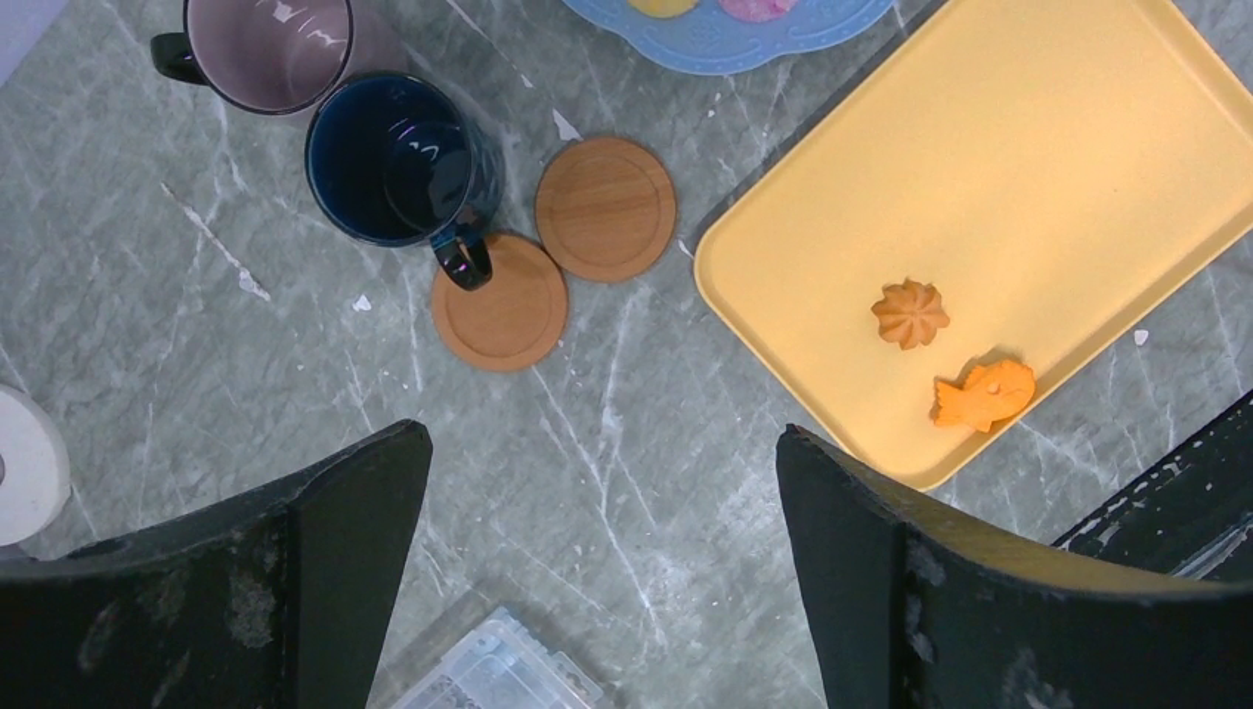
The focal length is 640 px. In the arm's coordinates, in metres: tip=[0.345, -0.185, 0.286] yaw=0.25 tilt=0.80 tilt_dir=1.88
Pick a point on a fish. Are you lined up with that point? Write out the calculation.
Fish: at (993, 395)
Going straight down, the gripper lands at: (640, 347)
Error right in the image ~ 0.220 m
Error up in the image ~ -0.025 m
Image right, in the arm's axes = (cos(yaw), sin(yaw)) = (cos(0.25), sin(0.25)) = (0.969, 0.247)
Image up, in the arm's axes = (-sin(yaw), cos(yaw)) = (-0.247, 0.969)
Move = error right * image right + error up * image up = 0.220 * (0.969, 0.247) + (-0.025) * (-0.247, 0.969) = (0.219, 0.030) m
New position = tip + move = (0.345, -0.185) + (0.219, 0.030) = (0.564, -0.155) m
Length of the move = sqrt(0.219**2 + 0.030**2) = 0.221 m
Lined up (within 0.02 m)? 0.221 >= 0.02, so no
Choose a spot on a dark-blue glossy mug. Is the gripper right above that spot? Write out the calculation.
Dark-blue glossy mug: at (402, 161)
Going straight down, the gripper lands at: (640, 347)
Error right in the image ~ -0.153 m
Error up in the image ~ 0.119 m
Image right, in the arm's axes = (cos(yaw), sin(yaw)) = (cos(0.25), sin(0.25)) = (0.969, 0.247)
Image up, in the arm's axes = (-sin(yaw), cos(yaw)) = (-0.247, 0.969)
Move = error right * image right + error up * image up = -0.153 * (0.969, 0.247) + 0.119 * (-0.247, 0.969) = (-0.178, 0.078) m
New position = tip + move = (0.345, -0.185) + (-0.178, 0.078) = (0.167, -0.107) m
Length of the move = sqrt((-0.178)**2 + 0.078**2) = 0.194 m
Lined up (within 0.02 m)? 0.194 >= 0.02, so no
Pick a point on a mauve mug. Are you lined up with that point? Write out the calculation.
Mauve mug: at (272, 50)
Going straight down, the gripper lands at: (640, 347)
Error right in the image ~ -0.221 m
Error up in the image ~ 0.178 m
Image right, in the arm's axes = (cos(yaw), sin(yaw)) = (cos(0.25), sin(0.25)) = (0.969, 0.247)
Image up, in the arm's axes = (-sin(yaw), cos(yaw)) = (-0.247, 0.969)
Move = error right * image right + error up * image up = -0.221 * (0.969, 0.247) + 0.178 * (-0.247, 0.969) = (-0.258, 0.118) m
New position = tip + move = (0.345, -0.185) + (-0.258, 0.118) = (0.087, -0.067) m
Length of the move = sqrt((-0.258)**2 + 0.118**2) = 0.284 m
Lined up (within 0.02 m)? 0.284 >= 0.02, so no
